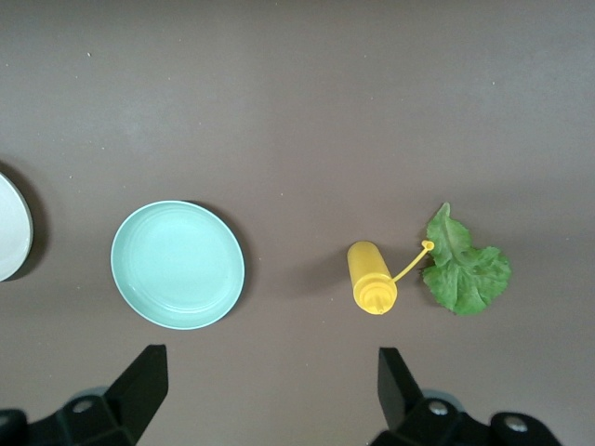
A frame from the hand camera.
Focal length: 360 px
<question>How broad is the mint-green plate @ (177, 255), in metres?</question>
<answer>Edge to edge, the mint-green plate @ (177, 255) spans 0.197 m.</answer>
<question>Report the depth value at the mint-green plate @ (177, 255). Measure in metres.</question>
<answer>Seen from the camera, the mint-green plate @ (177, 255) lies at a depth of 0.538 m.</answer>
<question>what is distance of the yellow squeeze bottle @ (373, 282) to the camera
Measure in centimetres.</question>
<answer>Seen from the camera, the yellow squeeze bottle @ (373, 282) lies at a depth of 38.6 cm.</answer>
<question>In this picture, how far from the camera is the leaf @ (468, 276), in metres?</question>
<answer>The leaf @ (468, 276) appears at a camera distance of 0.516 m.</answer>
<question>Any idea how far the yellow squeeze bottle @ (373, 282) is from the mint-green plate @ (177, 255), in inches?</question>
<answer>Straight-line distance, the yellow squeeze bottle @ (373, 282) to the mint-green plate @ (177, 255): 12.0 in.</answer>
